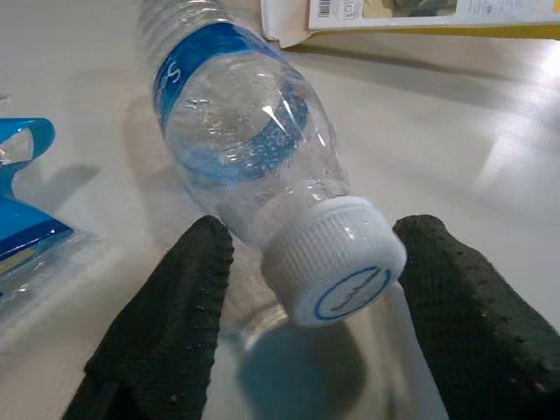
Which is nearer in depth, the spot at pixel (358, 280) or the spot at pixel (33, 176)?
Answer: The spot at pixel (358, 280).
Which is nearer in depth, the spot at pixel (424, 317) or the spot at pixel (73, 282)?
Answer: The spot at pixel (424, 317).
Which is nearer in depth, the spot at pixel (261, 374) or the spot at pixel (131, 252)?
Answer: The spot at pixel (261, 374).
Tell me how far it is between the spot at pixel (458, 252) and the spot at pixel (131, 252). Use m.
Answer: ~0.096 metres.
